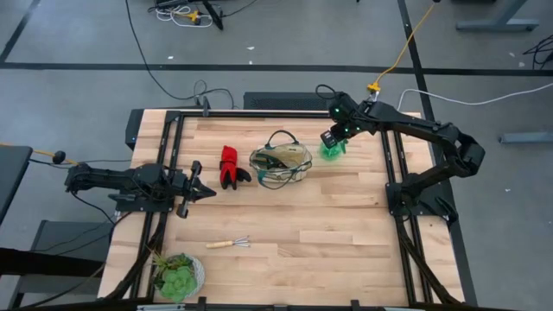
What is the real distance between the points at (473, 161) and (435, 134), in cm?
10.8
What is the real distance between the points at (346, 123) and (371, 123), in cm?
12.3
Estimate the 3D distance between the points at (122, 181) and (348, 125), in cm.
72.7
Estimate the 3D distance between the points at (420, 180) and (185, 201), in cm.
73.1
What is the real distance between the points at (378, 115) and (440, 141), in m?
0.162
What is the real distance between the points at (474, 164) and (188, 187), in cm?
78.0
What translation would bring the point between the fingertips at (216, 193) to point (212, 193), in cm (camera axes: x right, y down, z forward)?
-0.9, -0.1, -0.7
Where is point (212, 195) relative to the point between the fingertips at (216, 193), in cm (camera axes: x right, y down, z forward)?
-1.2, 0.4, -0.7
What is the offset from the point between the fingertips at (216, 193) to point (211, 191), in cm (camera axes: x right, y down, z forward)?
-1.5, -0.9, -0.5
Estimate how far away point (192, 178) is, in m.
0.871
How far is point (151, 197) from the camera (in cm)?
91.3
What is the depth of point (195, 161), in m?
0.878
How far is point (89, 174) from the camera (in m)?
0.866
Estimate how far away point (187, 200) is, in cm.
85.1
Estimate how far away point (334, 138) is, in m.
0.905
